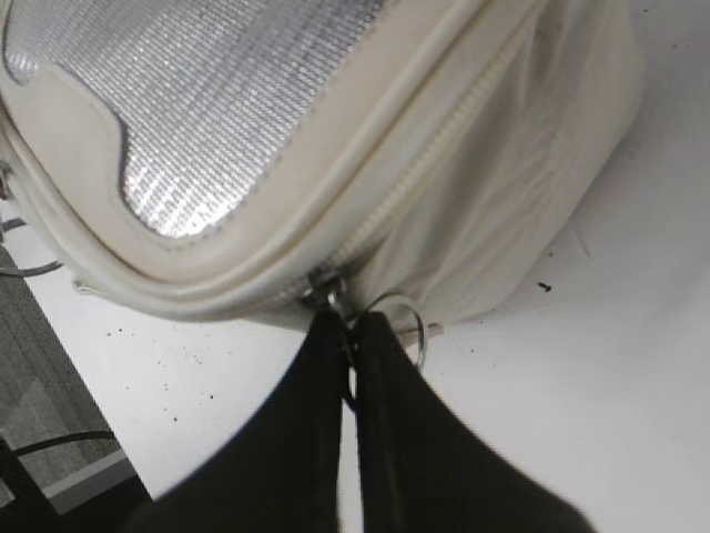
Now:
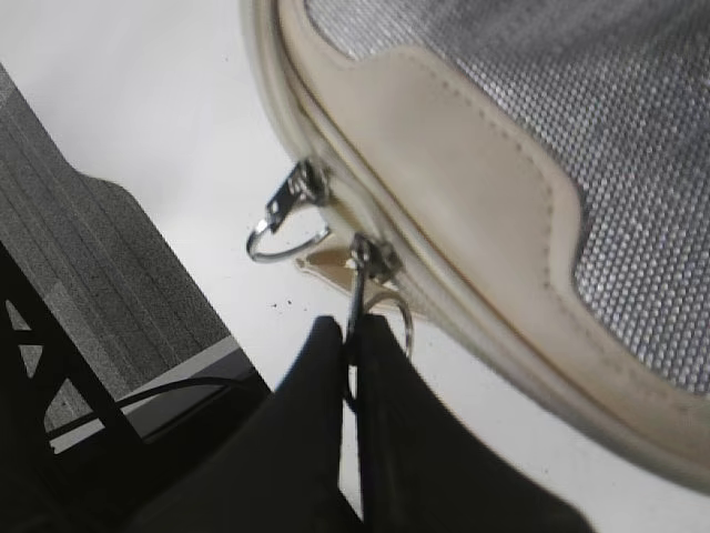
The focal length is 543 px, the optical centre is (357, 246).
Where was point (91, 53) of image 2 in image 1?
out of view
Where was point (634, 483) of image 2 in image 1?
hidden
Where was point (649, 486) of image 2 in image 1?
hidden
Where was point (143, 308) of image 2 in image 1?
hidden
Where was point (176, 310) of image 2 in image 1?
hidden
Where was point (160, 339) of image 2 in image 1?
hidden
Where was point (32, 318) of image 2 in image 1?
out of view
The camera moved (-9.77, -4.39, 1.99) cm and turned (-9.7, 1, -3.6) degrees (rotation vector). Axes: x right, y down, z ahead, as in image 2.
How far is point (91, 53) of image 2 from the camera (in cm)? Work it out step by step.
Match in image 1: out of view, so can't triangulate
Depth ≈ 35.7 cm
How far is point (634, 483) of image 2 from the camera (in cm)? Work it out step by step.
Match in image 1: hidden, so can't triangulate
Depth ≈ 20.8 cm
